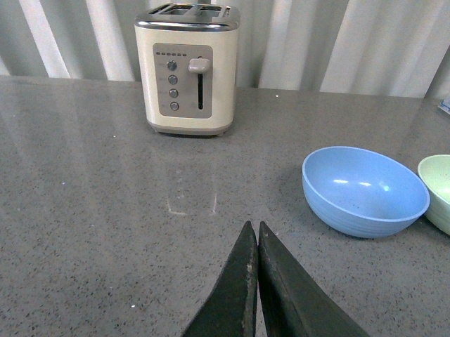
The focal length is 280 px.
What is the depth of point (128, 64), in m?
0.698
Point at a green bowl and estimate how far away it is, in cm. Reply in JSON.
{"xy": [433, 170], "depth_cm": 35.8}
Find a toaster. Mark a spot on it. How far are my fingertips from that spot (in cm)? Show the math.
Where the fingertips would meet: pixel (249, 231), depth ≈ 10.2 cm
Toaster: pixel (186, 41), depth ≈ 38.6 cm
Ahead = object depth - fingertip depth = 38.6 - 10.2 = 28.4 cm
Right of the fingertips ≈ -6.2 cm
Down from the fingertips ≈ -20.2 cm
Distance = sqrt(ahead^2 + right^2 + down^2) = sqrt(28.4^2 + (-6.2)^2 + (-20.2)^2) = 35.4 cm
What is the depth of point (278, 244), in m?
0.085
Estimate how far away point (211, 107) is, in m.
0.439
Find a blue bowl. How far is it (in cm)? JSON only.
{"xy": [361, 192], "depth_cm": 35.8}
